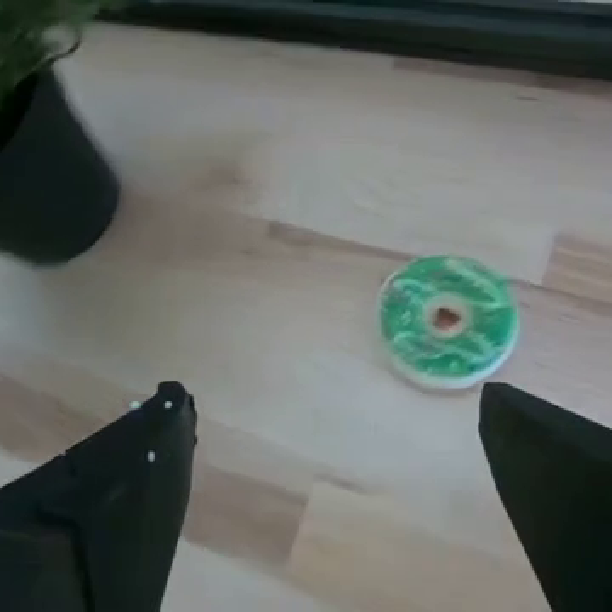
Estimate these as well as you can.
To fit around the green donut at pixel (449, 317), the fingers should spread 0.048 m.
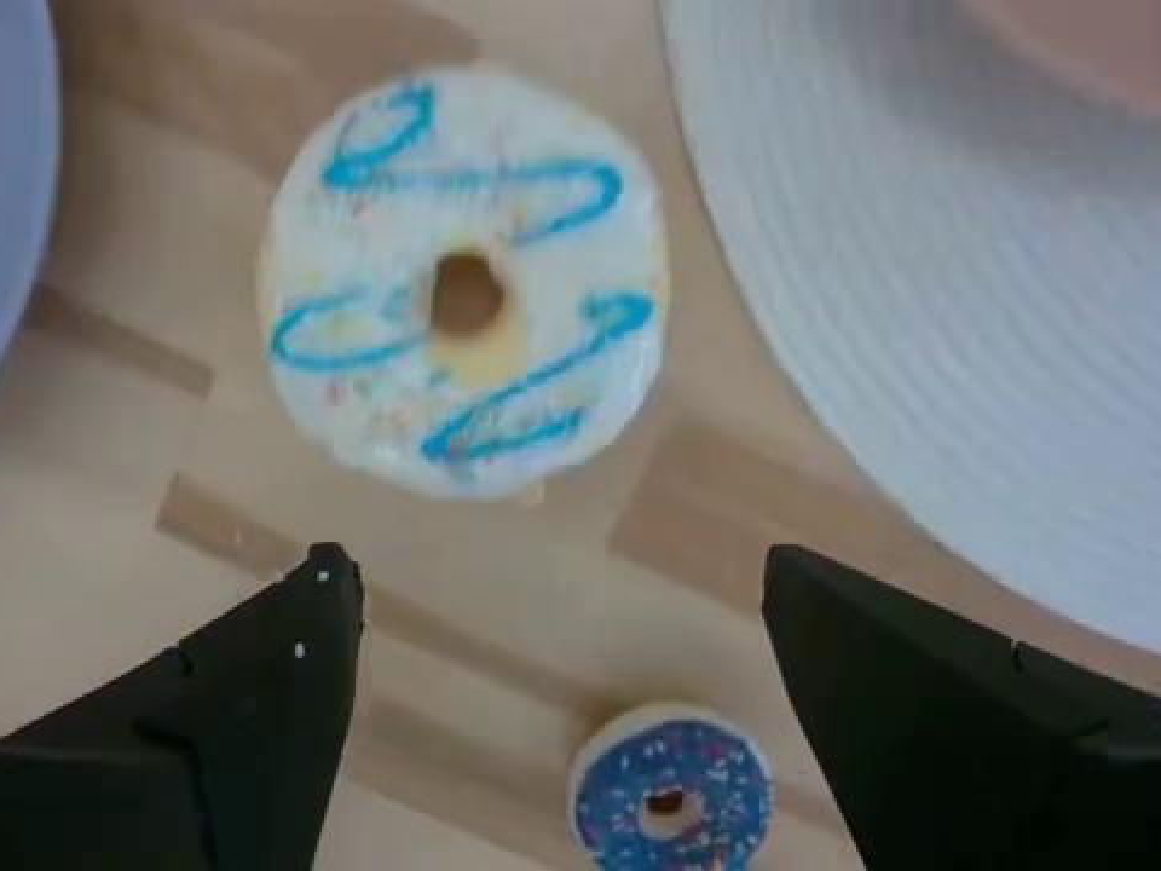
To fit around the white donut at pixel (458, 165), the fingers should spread 0.078 m.
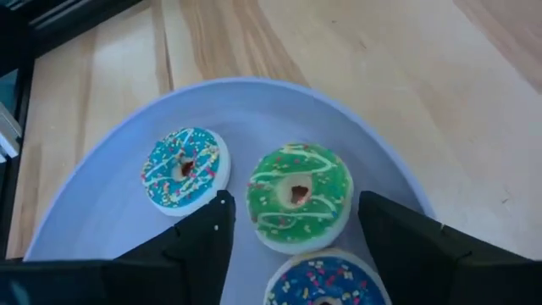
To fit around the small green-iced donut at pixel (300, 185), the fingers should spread 0.043 m.
